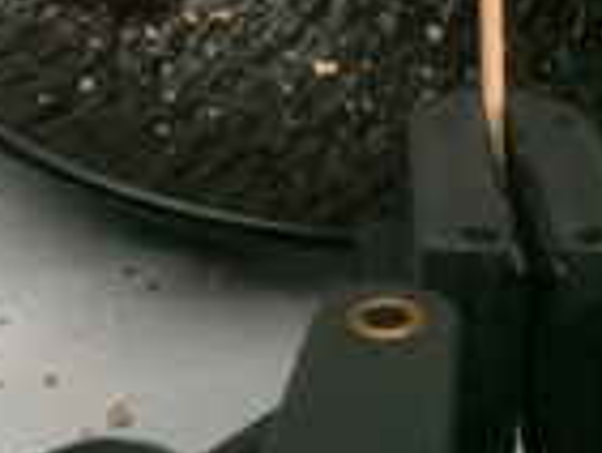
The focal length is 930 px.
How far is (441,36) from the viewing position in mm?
189

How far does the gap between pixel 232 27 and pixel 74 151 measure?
5.3 cm

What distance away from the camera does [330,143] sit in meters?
0.162

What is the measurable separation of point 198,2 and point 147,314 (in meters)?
0.070

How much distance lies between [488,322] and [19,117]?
0.313ft

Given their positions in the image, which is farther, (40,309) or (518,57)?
(518,57)

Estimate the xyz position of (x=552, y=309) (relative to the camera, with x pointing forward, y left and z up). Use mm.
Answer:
(77, -21, -7)

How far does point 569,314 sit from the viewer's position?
0.076m

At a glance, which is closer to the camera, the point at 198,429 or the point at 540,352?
the point at 540,352

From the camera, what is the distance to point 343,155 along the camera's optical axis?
159 mm

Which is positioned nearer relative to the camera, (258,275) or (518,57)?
(258,275)

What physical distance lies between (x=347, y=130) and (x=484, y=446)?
0.093 m

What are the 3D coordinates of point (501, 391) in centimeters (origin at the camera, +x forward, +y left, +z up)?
(8.1, -1.8, -1.4)

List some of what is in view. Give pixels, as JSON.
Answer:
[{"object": "thin wooden skewer", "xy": [488, 2]}]

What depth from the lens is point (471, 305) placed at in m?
0.079

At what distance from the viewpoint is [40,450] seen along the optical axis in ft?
0.455

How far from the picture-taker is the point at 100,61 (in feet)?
0.557

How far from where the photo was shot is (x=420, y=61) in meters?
0.184
